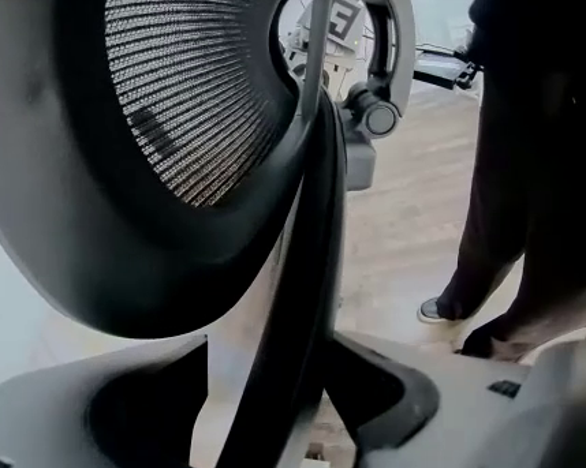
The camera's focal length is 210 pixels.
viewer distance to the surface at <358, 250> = 123.8 centimetres.
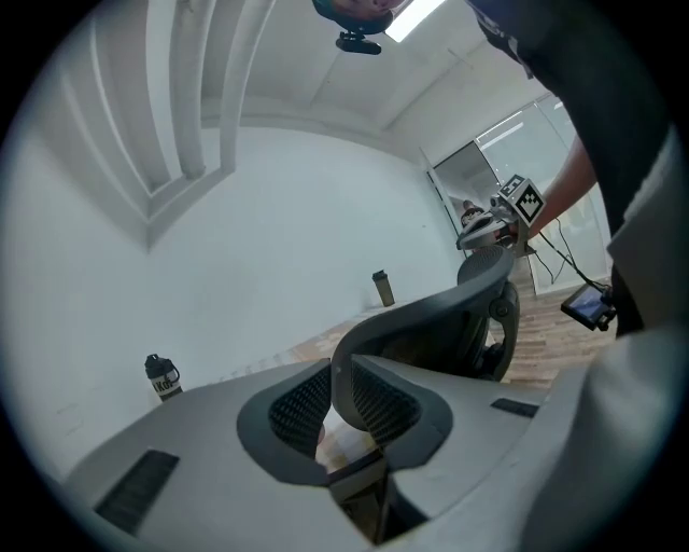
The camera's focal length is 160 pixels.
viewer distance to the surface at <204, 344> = 59.0 centimetres.
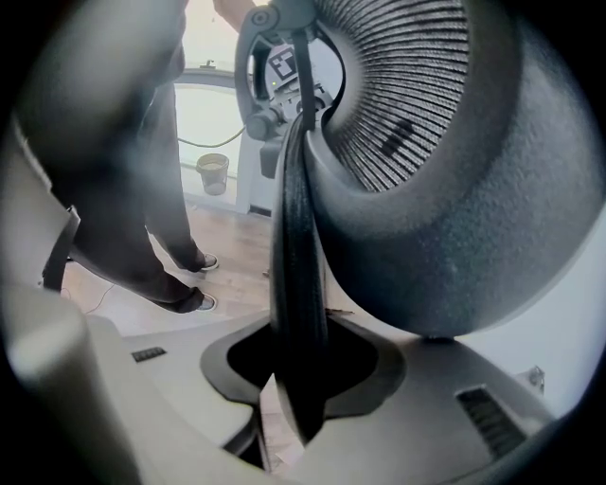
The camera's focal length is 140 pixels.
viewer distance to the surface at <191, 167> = 109.1 centimetres.
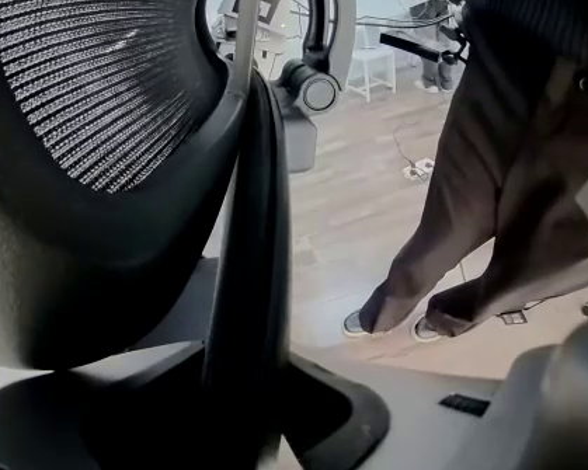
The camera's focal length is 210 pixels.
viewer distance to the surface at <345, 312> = 103.5 centimetres.
